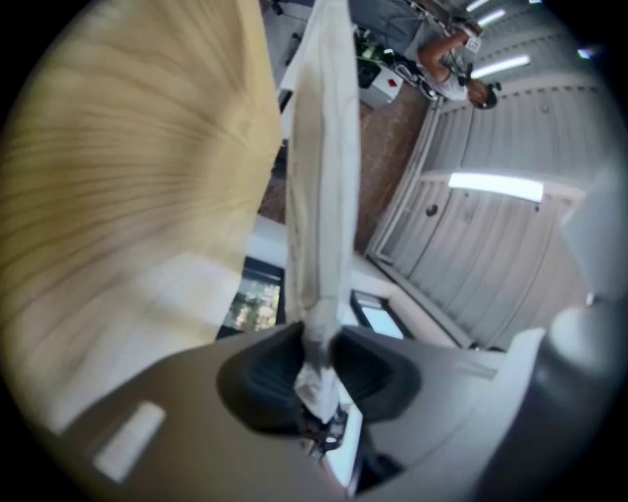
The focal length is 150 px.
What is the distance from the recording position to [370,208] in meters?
2.75

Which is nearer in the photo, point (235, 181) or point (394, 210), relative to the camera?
point (235, 181)

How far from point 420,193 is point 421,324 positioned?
94.00 inches

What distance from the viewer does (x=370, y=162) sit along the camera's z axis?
2409 millimetres

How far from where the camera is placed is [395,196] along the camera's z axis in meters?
2.58

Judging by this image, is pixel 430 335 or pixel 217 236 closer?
pixel 217 236

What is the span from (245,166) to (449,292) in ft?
7.71

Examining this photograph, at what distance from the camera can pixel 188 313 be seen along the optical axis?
17.5 centimetres

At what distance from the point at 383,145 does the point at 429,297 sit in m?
2.76

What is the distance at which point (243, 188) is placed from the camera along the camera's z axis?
263 mm

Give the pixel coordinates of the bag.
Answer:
(323, 176)

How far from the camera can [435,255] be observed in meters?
1.87

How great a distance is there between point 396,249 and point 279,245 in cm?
229.4

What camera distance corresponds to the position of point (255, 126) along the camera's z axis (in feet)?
0.60

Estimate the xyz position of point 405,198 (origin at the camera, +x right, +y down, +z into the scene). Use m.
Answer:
(1.608, -0.951, 2.321)

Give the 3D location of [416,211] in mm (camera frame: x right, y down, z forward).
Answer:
(1930, -774, 2460)

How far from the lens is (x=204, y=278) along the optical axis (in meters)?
0.21

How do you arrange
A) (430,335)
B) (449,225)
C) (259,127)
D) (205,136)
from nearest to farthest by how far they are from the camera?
(205,136) → (259,127) → (430,335) → (449,225)
